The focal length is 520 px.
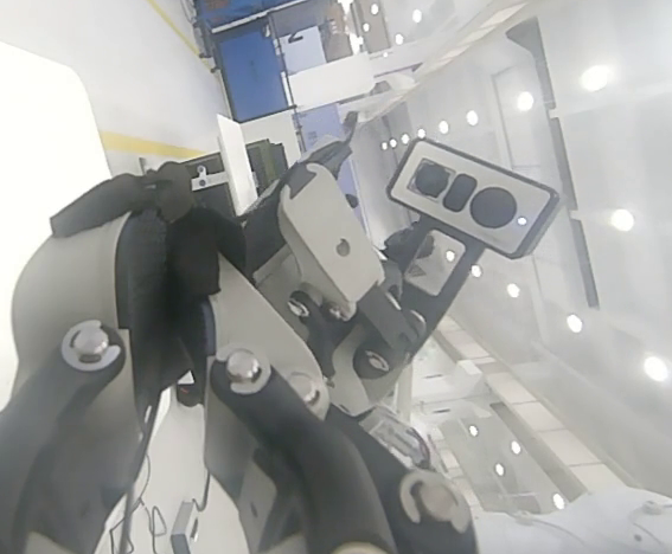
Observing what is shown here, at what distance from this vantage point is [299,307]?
191 mm

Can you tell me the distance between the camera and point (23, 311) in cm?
9.8

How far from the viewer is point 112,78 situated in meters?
2.703

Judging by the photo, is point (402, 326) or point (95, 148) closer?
point (402, 326)

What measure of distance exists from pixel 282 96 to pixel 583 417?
15.642 ft

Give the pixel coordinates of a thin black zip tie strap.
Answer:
[127,522]

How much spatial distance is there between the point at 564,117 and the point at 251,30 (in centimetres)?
346.9

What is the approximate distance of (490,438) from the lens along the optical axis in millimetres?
6683

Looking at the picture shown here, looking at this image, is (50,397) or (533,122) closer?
(50,397)

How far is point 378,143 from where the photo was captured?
7212 millimetres

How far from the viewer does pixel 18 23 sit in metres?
1.759

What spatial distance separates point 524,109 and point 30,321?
7.279m

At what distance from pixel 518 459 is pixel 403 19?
5.283m

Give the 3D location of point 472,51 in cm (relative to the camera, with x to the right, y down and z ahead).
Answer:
(157.7, -288.4, 721.7)

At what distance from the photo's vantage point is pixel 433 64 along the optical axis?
23.308 ft

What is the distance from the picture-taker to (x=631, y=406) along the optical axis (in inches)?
253.86

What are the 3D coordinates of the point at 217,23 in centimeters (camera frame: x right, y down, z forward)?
(-137.0, -297.1, 578.6)

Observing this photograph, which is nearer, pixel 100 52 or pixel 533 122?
pixel 100 52
